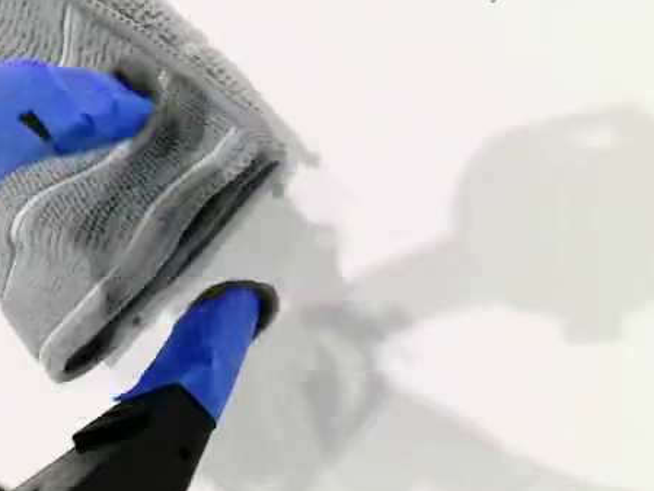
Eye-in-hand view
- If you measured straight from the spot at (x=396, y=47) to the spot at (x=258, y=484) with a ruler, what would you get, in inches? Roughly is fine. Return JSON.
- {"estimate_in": 5}
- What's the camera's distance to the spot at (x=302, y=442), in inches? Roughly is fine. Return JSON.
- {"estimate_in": 8}
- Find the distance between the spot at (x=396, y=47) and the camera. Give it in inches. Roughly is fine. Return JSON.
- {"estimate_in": 6}
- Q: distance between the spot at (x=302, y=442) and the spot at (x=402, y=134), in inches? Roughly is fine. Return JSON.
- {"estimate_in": 4}
